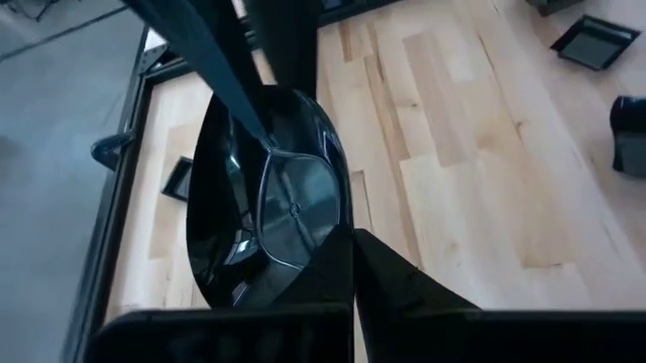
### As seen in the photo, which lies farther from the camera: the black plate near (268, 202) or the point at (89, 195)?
the point at (89, 195)

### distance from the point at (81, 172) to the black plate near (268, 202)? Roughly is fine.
roughly 2360 mm

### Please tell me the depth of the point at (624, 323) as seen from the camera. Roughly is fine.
roughly 36 mm

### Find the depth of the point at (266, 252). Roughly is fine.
roughly 140 mm

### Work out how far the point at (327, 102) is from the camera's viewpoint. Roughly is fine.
roughly 460 mm

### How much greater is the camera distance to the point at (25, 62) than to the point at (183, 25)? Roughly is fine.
roughly 2714 mm

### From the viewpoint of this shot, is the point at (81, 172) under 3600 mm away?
yes

